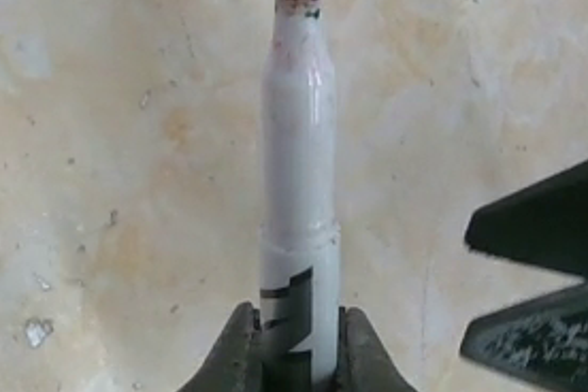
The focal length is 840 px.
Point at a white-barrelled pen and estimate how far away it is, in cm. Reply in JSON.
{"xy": [301, 241], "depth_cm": 10.3}
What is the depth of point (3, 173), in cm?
25.3
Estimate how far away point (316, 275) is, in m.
0.106
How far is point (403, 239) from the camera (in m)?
0.355
